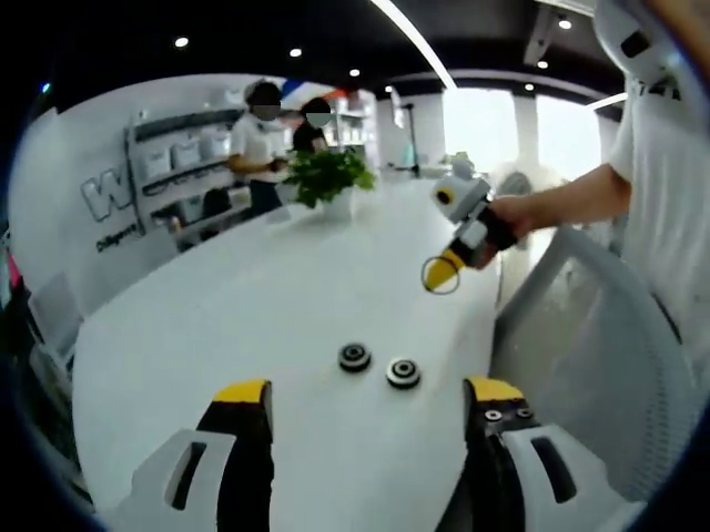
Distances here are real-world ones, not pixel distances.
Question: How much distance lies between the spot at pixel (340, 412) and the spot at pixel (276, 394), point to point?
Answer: A straight line from the spot at pixel (340, 412) to the spot at pixel (276, 394) would be 0.090 meters long.

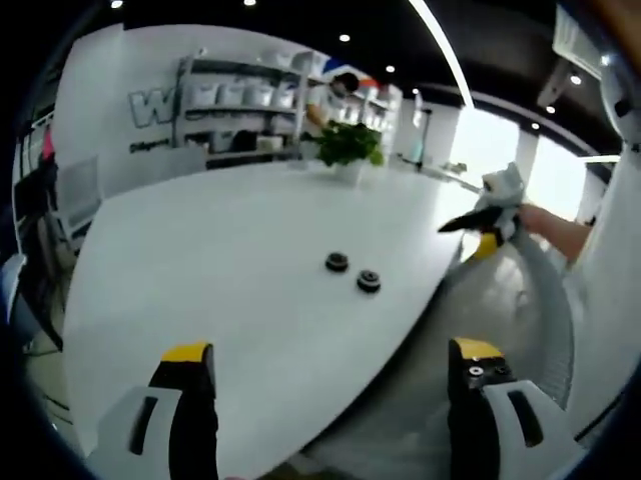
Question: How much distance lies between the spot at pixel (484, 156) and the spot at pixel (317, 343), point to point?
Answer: A straight line from the spot at pixel (484, 156) to the spot at pixel (317, 343) would be 5.433 meters long.

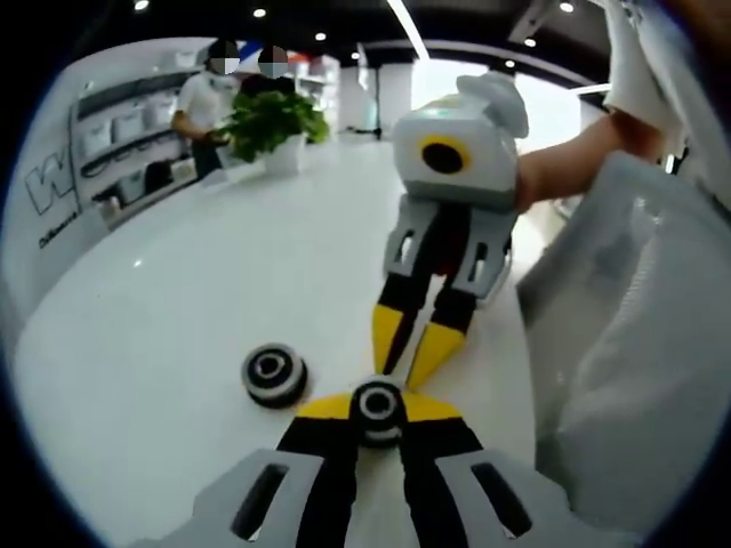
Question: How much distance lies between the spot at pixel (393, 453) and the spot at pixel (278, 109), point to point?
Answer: A straight line from the spot at pixel (393, 453) to the spot at pixel (278, 109) would be 0.782 meters long.

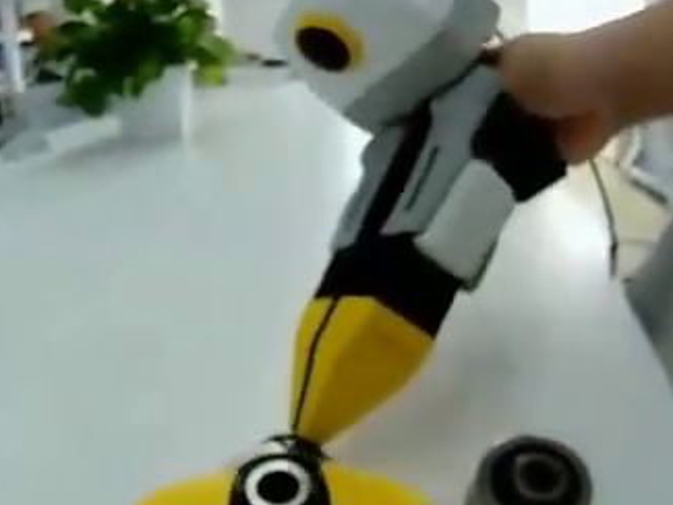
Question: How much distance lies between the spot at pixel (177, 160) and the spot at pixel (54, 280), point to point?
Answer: A straight line from the spot at pixel (177, 160) to the spot at pixel (54, 280) would be 0.330 meters long.

